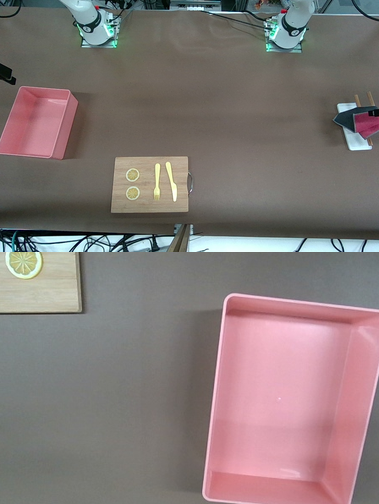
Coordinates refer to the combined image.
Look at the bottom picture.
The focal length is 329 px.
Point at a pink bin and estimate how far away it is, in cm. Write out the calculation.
Position in the image: (293, 402)
Edge pixels: (213, 396), (369, 414)
Apparent size = √((369 - 213)² + (414 - 396)²) = 157 px
Physical size ≈ 25.8 cm
Depth = focal length × physical size / apparent size = 329 × 25.8 / 157 = 54.1 cm
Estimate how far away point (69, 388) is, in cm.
59.8
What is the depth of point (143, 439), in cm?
61.7
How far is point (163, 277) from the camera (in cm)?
55.7
